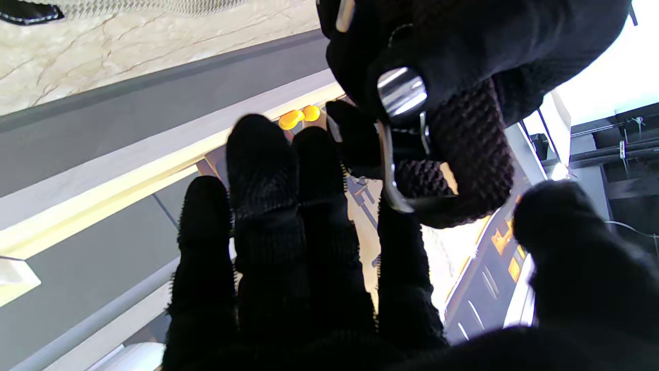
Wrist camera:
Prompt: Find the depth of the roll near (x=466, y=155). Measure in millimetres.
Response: 92

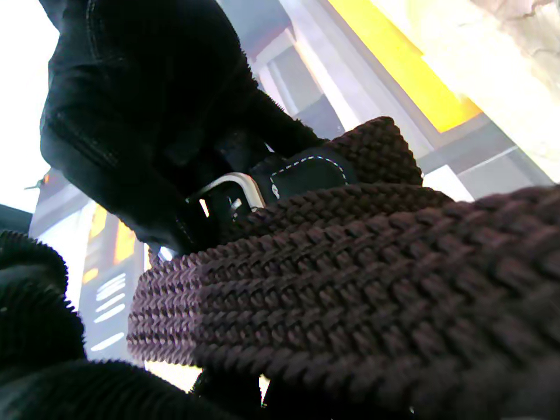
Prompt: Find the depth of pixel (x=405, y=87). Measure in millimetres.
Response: 528

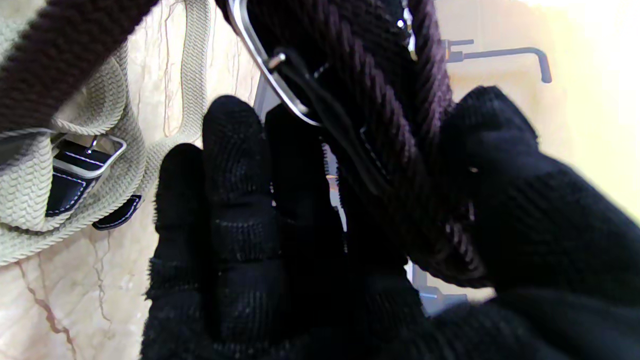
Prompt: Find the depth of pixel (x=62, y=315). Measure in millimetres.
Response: 220

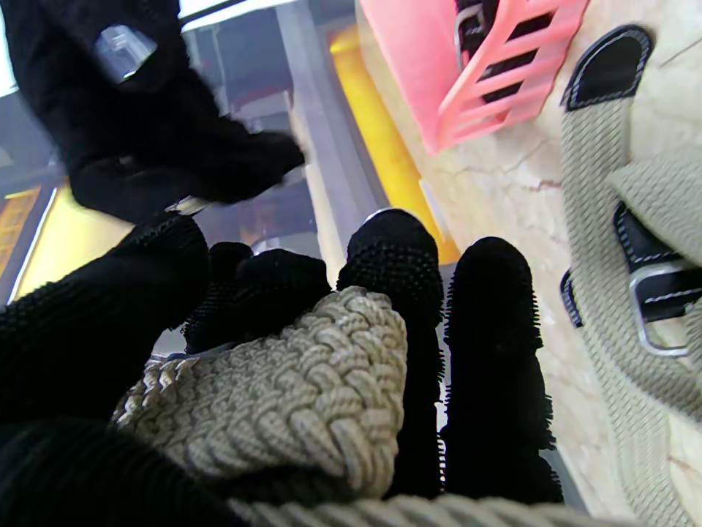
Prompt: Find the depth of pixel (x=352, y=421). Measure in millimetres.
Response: 63

